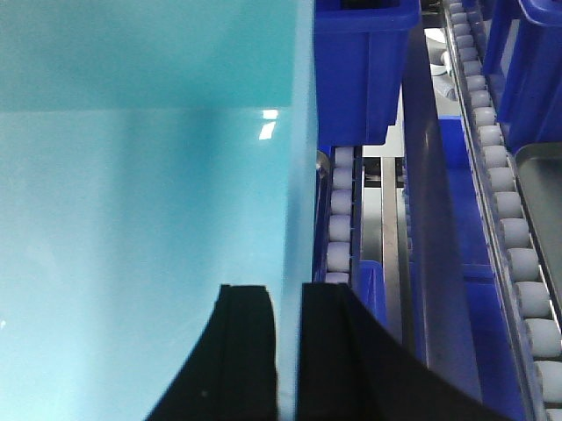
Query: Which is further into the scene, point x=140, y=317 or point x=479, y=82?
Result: The more distant is point x=479, y=82.
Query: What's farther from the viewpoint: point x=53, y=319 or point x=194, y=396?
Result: Point x=53, y=319 is farther.
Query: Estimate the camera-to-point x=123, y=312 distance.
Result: Approximately 0.198 metres.
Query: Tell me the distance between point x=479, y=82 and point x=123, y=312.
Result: ~0.567 metres
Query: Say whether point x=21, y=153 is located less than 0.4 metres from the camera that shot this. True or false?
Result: True.
